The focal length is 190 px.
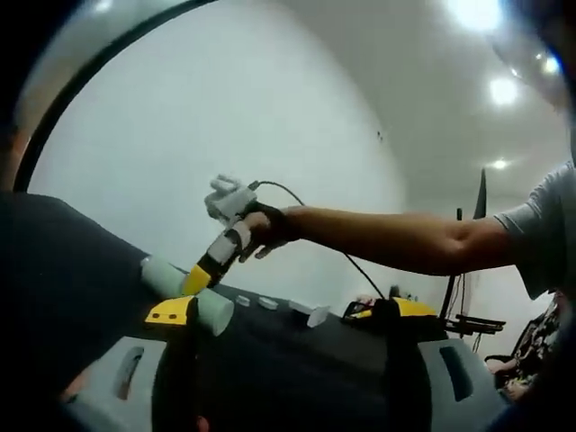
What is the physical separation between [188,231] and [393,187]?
1.997 meters

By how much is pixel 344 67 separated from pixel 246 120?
1213mm

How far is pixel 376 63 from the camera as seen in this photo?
108.1 centimetres

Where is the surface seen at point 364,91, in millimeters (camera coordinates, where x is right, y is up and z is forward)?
(672, 1160, 1393)

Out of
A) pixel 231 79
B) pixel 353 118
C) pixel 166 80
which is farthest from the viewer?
pixel 353 118

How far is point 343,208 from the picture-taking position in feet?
3.747

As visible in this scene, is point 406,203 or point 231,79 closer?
point 231,79

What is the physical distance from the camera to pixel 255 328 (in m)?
0.303

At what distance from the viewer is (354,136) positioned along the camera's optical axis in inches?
48.70

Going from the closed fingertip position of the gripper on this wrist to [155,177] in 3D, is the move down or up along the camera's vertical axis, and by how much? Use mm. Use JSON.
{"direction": "up", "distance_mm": 167}

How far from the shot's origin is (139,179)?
42.0cm

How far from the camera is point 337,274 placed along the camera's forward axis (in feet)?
3.724

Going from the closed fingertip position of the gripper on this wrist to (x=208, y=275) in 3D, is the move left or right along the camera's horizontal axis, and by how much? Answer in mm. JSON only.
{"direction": "left", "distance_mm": 104}

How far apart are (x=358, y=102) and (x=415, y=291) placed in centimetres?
227.1

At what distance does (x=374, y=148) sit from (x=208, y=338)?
173.0cm

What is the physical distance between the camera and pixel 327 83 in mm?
1025

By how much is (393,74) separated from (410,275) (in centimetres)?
232.0

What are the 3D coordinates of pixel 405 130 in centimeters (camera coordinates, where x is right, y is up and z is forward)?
(117.5, 88.2, 156.3)

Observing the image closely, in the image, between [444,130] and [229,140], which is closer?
[229,140]

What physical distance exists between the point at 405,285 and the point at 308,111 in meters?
2.343

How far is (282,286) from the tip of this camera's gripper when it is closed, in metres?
0.752

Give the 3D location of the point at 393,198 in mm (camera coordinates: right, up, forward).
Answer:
(1116, 196, 1861)

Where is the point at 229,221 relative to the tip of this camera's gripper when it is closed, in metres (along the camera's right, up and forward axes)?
(-0.088, 0.042, 0.141)

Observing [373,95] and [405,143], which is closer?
[373,95]

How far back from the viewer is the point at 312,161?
0.933 metres

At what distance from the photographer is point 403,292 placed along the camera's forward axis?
2.035m

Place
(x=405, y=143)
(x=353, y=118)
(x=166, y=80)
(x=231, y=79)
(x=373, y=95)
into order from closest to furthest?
(x=166, y=80) → (x=231, y=79) → (x=353, y=118) → (x=373, y=95) → (x=405, y=143)
